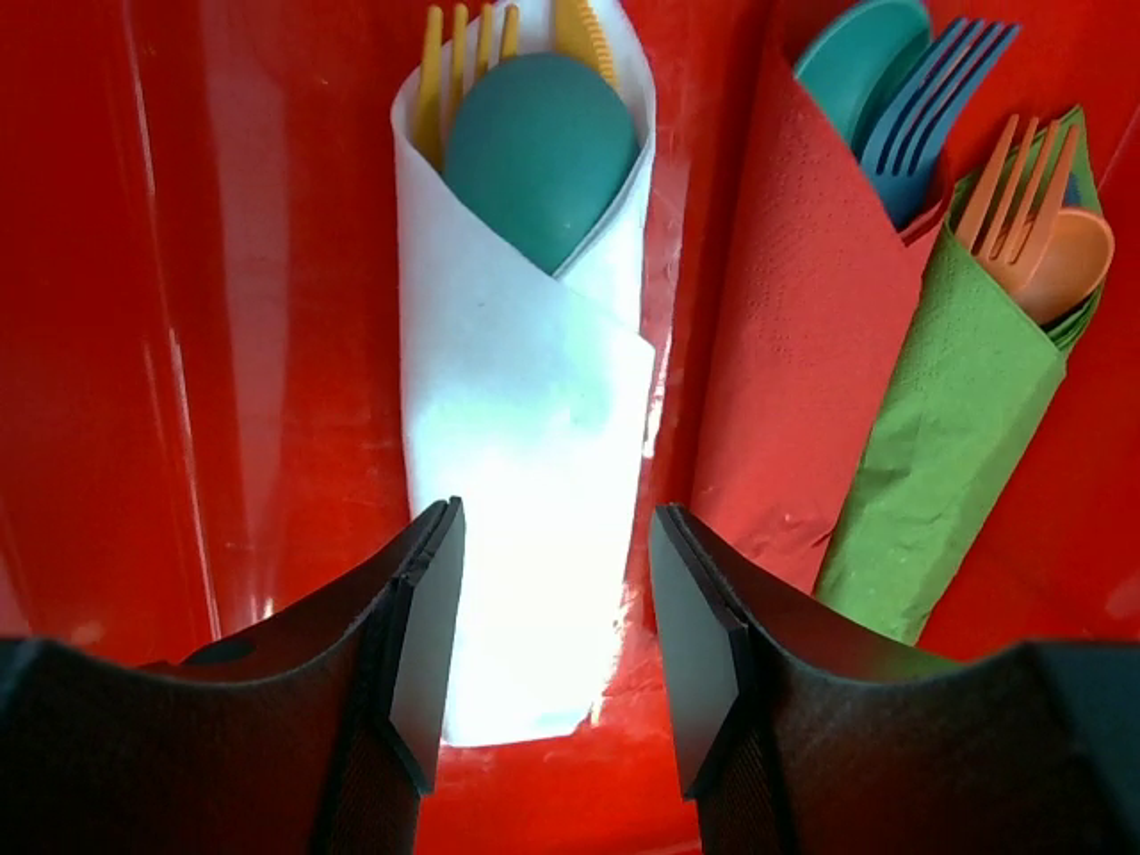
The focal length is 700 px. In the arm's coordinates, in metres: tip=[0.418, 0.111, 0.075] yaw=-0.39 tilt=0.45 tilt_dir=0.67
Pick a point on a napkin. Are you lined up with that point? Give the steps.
Napkin: at (524, 364)
Going straight down, the gripper lands at: (531, 456)
Error right in the picture ≈ -0.001 m
Error up in the picture ≈ 0.026 m
Picture right, in the arm's axes = (cos(yaw), sin(yaw)) = (cos(-0.39), sin(-0.39)) = (0.925, -0.380)
Picture up, in the arm's axes = (-sin(yaw), cos(yaw)) = (0.380, 0.925)
Move = error right · picture right + error up · picture up = -0.001 · (0.925, -0.380) + 0.026 · (0.380, 0.925) = (0.009, 0.024) m
Target = tip + move = (0.418, 0.111) + (0.009, 0.024) = (0.427, 0.135) m
Distance to move = √(0.009² + 0.024²) = 0.026 m
Lined up (within 0.02 m)? 0.026 ≥ 0.02, so no
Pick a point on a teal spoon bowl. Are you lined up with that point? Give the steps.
Teal spoon bowl: at (544, 146)
Going straight down, the gripper lands at: (531, 456)
Error right in the picture ≈ 0.004 m
Error up in the picture ≈ 0.071 m
Picture right, in the arm's axes = (cos(yaw), sin(yaw)) = (cos(-0.39), sin(-0.39)) = (0.925, -0.380)
Picture up, in the arm's axes = (-sin(yaw), cos(yaw)) = (0.380, 0.925)
Move = error right · picture right + error up · picture up = 0.004 · (0.925, -0.380) + 0.071 · (0.380, 0.925) = (0.031, 0.064) m
Target = tip + move = (0.418, 0.111) + (0.031, 0.064) = (0.449, 0.175) m
Distance to move = √(0.031² + 0.064²) = 0.071 m
Lined up (within 0.02 m)? 0.071 ≥ 0.02, so no
